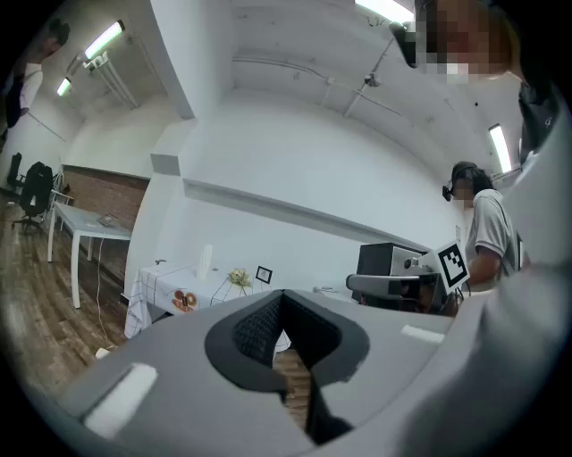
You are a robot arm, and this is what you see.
### What's the camera's distance to the vase at 206,261?
71 cm

### What depth does the camera see the point at 202,183 at?
119 cm

### What's the range from the camera to the point at 248,149?
127 cm

### please estimate depth for the point at 202,163
118 cm

